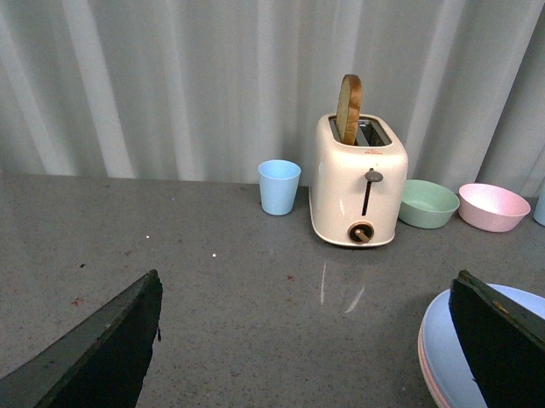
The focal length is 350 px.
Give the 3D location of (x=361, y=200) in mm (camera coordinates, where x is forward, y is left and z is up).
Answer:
(511, -130, 6)

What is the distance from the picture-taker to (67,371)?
0.06 m

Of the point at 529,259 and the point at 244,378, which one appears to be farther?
the point at 529,259

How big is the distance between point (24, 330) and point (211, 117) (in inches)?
18.75

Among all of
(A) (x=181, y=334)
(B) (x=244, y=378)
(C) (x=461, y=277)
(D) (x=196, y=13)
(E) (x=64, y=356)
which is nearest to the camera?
(E) (x=64, y=356)

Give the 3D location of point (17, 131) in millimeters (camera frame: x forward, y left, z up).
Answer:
(737, 541, 153)

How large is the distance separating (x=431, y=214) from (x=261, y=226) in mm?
297

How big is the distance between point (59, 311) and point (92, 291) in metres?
0.04

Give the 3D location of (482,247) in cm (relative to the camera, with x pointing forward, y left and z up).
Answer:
(57.9, -35.1, -7.3)

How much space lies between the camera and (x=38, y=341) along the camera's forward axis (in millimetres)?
402

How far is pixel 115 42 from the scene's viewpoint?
637 mm

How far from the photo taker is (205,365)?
38.0cm

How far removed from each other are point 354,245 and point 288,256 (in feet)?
0.35

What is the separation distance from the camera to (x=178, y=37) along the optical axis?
61.4 cm

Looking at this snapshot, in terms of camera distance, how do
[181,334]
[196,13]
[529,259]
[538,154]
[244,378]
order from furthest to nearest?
[538,154] → [196,13] → [529,259] → [181,334] → [244,378]

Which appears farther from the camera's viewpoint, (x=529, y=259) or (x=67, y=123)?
(x=67, y=123)

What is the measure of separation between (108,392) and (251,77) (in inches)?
25.34

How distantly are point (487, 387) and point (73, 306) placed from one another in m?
0.49

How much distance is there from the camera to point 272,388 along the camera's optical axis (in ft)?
1.18

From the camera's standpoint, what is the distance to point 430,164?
29.07 inches

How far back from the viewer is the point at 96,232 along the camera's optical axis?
0.59 metres

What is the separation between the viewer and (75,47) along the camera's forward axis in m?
0.63

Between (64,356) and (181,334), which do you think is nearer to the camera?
(64,356)
